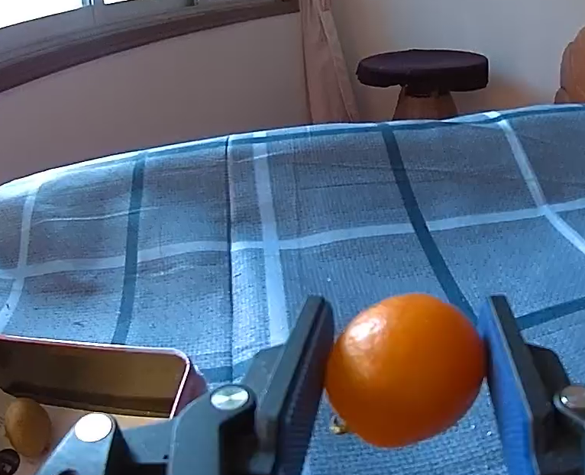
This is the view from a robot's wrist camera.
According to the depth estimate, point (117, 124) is four feet from the camera.
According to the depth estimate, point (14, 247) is one foot from the camera.
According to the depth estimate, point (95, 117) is four feet from the camera.
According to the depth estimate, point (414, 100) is six feet from the camera.
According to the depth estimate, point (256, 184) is one foot from the camera.
